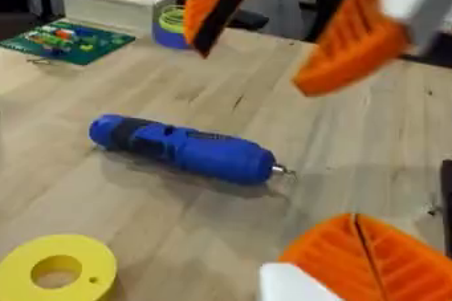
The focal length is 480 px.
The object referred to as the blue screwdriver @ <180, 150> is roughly 22 cm long.
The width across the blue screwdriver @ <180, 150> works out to 4 cm.
